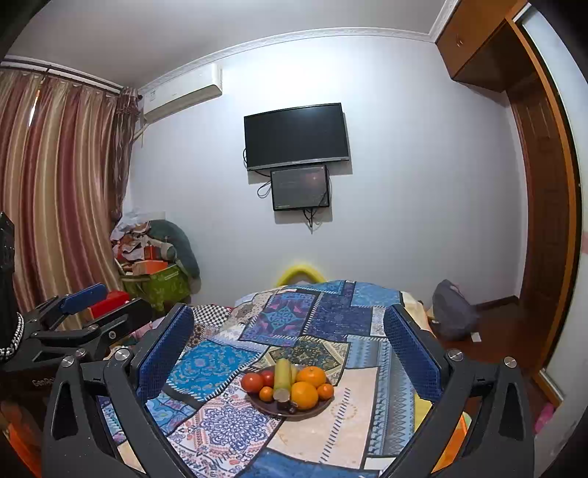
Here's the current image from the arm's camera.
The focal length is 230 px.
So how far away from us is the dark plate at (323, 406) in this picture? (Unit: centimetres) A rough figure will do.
Somewhere near 38 cm.
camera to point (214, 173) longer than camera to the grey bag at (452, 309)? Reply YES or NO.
YES
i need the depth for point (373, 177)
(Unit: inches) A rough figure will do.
Approximately 58 in.
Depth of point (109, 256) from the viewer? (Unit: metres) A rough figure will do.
Close to 1.44 m.
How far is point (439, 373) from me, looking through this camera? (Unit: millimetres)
62 mm, roughly.
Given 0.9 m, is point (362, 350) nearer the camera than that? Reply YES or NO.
YES
